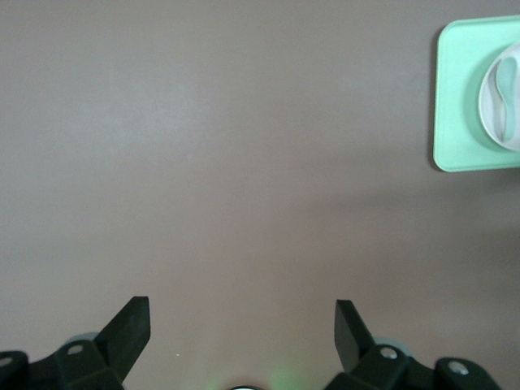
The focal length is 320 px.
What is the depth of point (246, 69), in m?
0.570
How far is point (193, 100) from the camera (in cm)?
58.0
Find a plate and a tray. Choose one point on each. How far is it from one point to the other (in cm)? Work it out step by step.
Plate: pixel (487, 101), depth ≈ 57.1 cm
Tray: pixel (455, 98), depth ≈ 58.0 cm
Offset across the image ≈ 5.3 cm
Depth offset = 58.0 - 57.1 = 0.9 cm
Total distance = sqrt(offset across the image^2 + depth offset^2) = sqrt(5.3^2 + 0.9^2) = 5.4 cm
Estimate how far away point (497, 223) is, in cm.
63.4
